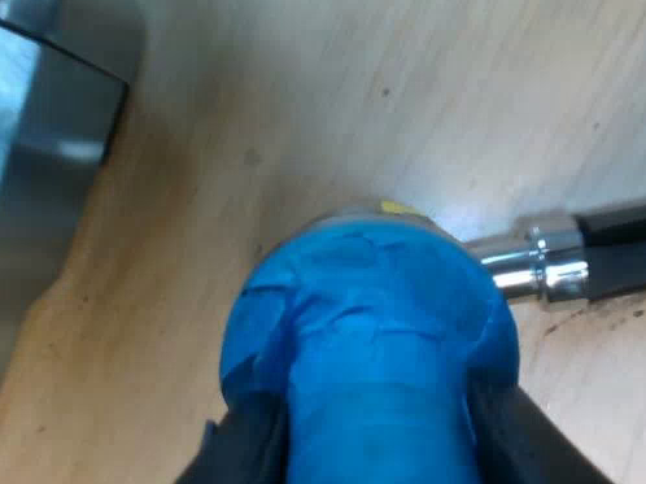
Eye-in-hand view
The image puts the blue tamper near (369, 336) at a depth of 11.0 centimetres.
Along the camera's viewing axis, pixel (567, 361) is 23.4 centimetres out.
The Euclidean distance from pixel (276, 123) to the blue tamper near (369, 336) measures 13.0 centimetres.
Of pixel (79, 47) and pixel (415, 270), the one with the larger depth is pixel (79, 47).
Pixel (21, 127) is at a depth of 17.8 centimetres.
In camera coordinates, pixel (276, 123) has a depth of 23.0 centimetres.
